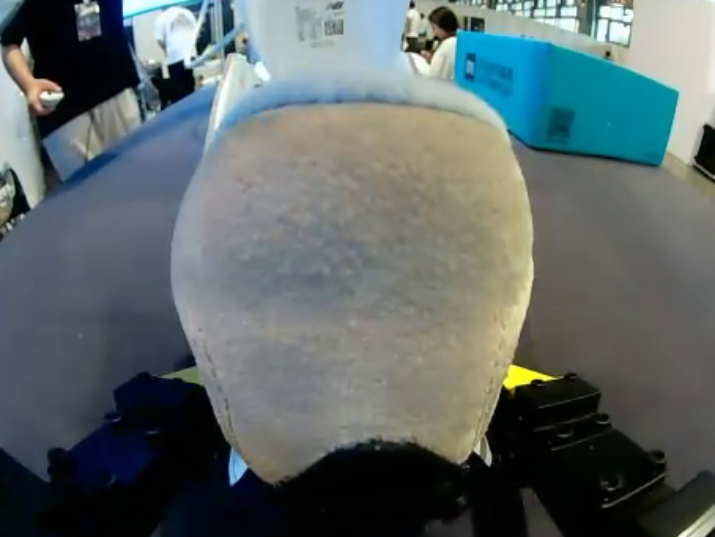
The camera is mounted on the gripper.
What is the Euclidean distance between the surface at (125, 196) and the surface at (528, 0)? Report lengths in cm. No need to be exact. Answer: 708 cm
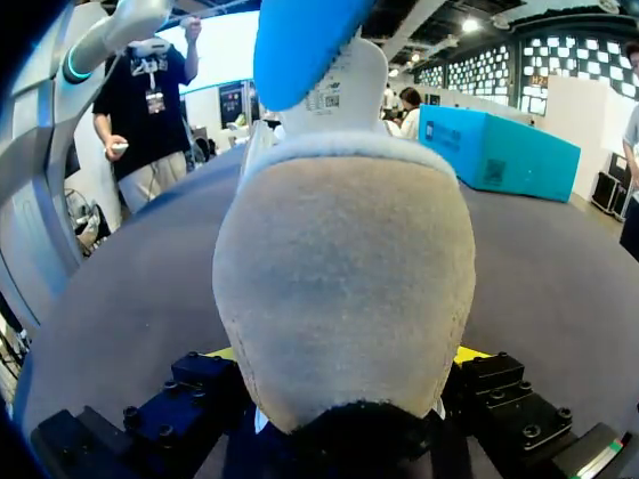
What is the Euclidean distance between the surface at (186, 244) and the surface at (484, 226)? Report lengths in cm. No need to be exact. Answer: 36 cm
